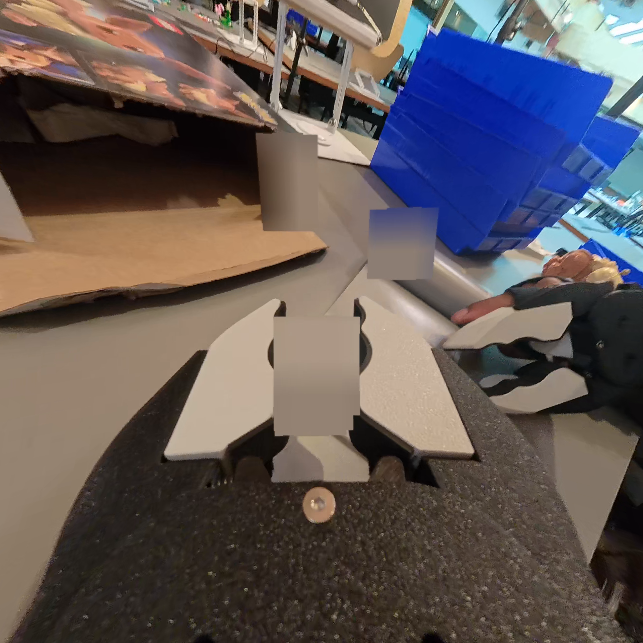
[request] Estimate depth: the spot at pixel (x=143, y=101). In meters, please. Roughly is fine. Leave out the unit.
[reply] 0.17
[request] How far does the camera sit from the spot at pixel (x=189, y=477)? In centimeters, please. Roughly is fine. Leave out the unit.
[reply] 6
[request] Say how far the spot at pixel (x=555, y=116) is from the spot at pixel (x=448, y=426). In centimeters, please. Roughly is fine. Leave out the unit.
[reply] 42
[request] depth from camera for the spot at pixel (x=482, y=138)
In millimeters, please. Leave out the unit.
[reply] 366
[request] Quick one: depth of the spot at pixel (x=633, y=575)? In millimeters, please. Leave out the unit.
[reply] 205
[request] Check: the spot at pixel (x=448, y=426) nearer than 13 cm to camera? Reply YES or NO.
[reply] YES.
